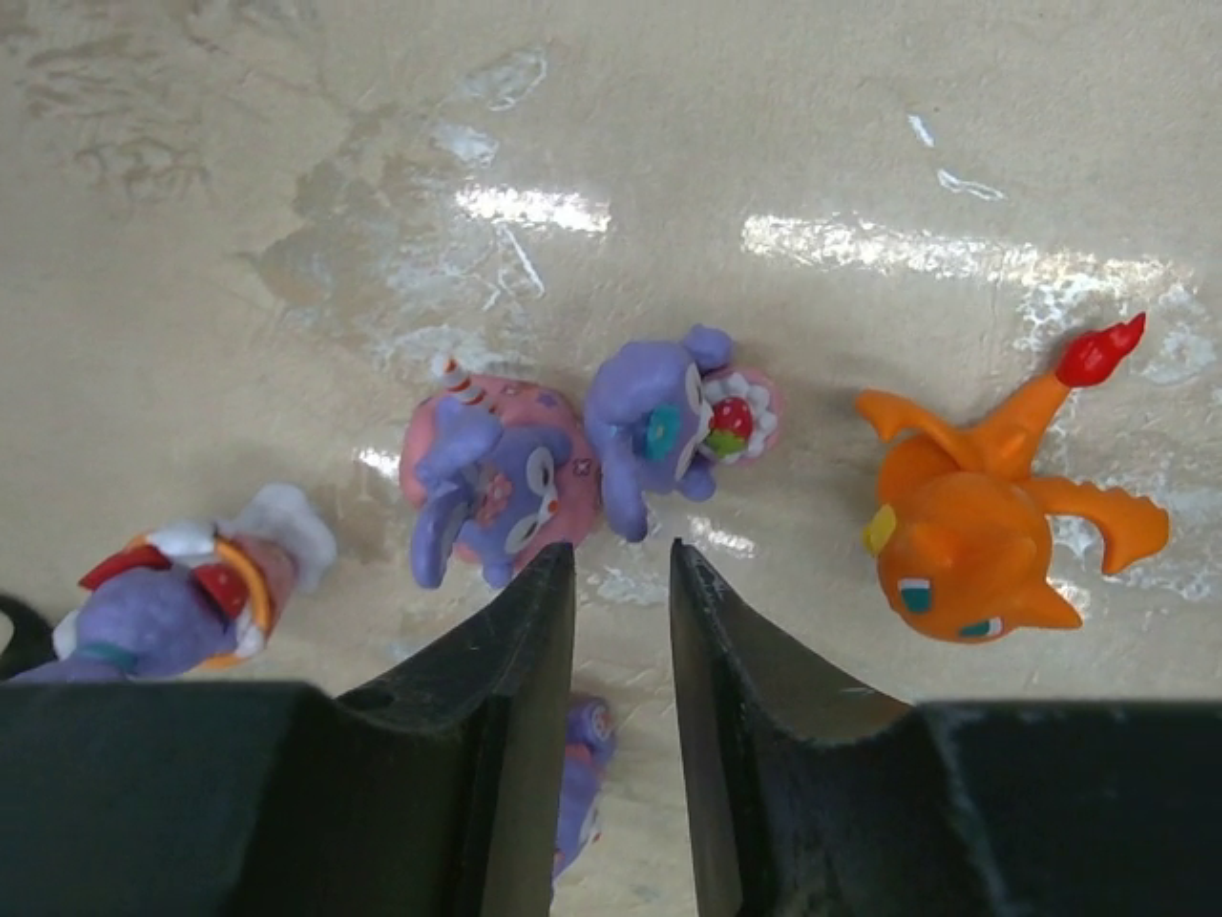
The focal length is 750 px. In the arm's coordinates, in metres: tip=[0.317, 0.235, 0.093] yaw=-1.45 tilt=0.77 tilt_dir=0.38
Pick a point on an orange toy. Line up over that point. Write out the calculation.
Orange toy: pixel (961, 535)
Where the gripper would land: (687, 492)
Error right in the image ≈ 0.067 m
Error up in the image ≈ 0.003 m
Image right, in the arm's axes = (cos(yaw), sin(yaw)) = (cos(-1.45), sin(-1.45)) = (0.121, -0.993)
Image up, in the arm's axes = (-sin(yaw), cos(yaw)) = (0.993, 0.121)
Move = error right · image right + error up · image up = 0.067 · (0.121, -0.993) + 0.003 · (0.993, 0.121) = (0.011, -0.066) m
Target = tip + move = (0.317, 0.235) + (0.011, -0.066) = (0.328, 0.169) m
Distance to move = √(0.011² + (-0.066)²) = 0.067 m
Already lined up (within 0.02 m)? 0.067 ≥ 0.02, so no
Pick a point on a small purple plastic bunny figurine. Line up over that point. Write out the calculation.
Small purple plastic bunny figurine: pixel (646, 405)
Where the gripper would land: (687, 492)
Error right in the image ≈ 0.007 m (measured parallel to the ground, though from here the point appears left of the landing spot)
Error up in the image ≈ 0.031 m
Image right, in the arm's axes = (cos(yaw), sin(yaw)) = (cos(-1.45), sin(-1.45)) = (0.121, -0.993)
Image up, in the arm's axes = (-sin(yaw), cos(yaw)) = (0.993, 0.121)
Move = error right · image right + error up · image up = 0.007 · (0.121, -0.993) + 0.031 · (0.993, 0.121) = (0.032, -0.003) m
Target = tip + move = (0.317, 0.235) + (0.032, -0.003) = (0.349, 0.232) m
Distance to move = √(0.032² + (-0.003)²) = 0.032 m
Already lined up (within 0.02 m)? 0.032 ≥ 0.02, so no
